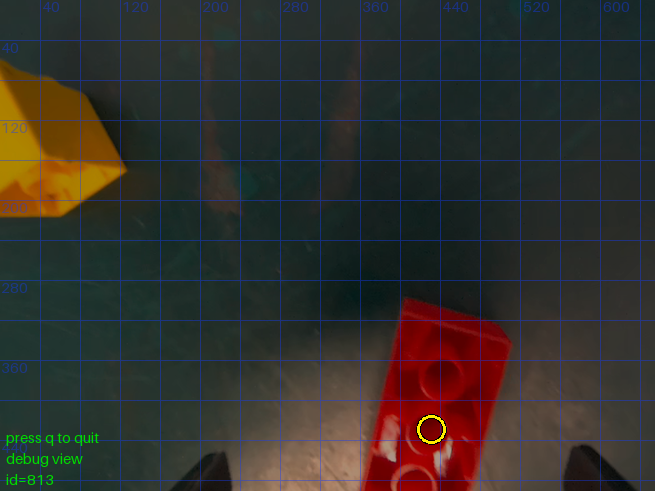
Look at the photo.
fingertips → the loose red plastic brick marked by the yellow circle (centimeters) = 3
